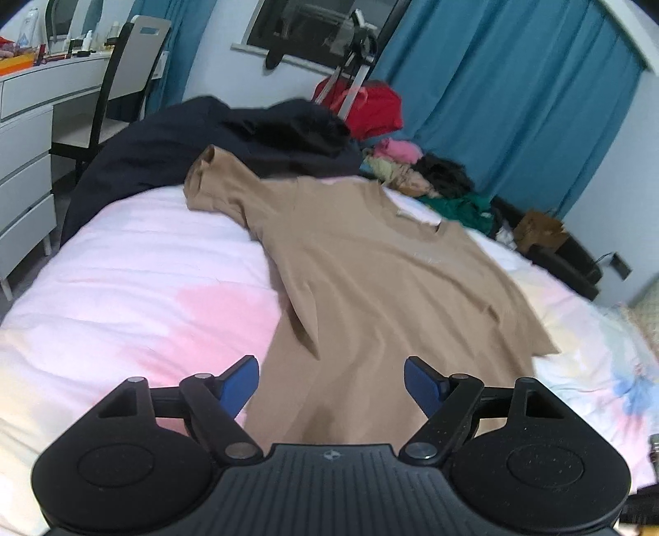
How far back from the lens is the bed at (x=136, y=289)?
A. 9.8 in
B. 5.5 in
A.
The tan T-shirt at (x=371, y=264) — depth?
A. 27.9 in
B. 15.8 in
B.
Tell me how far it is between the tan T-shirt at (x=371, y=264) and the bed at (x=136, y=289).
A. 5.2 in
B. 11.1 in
B.
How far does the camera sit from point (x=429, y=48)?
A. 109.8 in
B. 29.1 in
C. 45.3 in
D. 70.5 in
C.
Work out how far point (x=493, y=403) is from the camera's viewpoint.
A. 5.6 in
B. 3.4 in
B.
